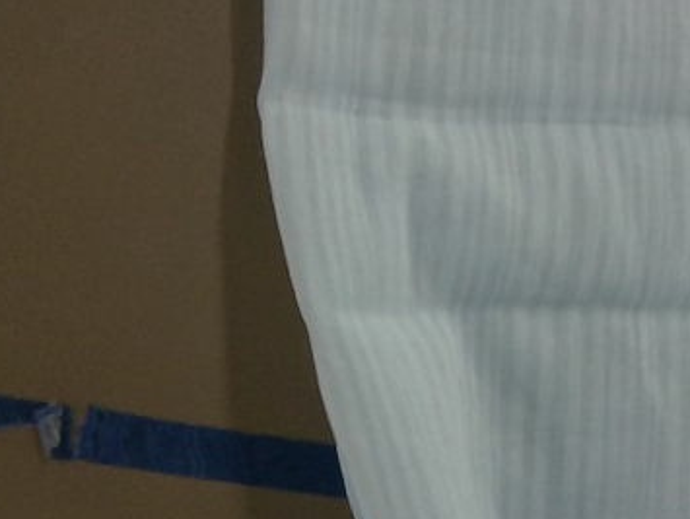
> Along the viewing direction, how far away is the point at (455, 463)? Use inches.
It's roughly 6.9 inches from the lens.
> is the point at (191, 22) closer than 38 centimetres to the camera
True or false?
True.
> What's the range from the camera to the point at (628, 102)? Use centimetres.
That's 19.6 centimetres.
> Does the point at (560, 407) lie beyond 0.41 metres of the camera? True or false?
False.
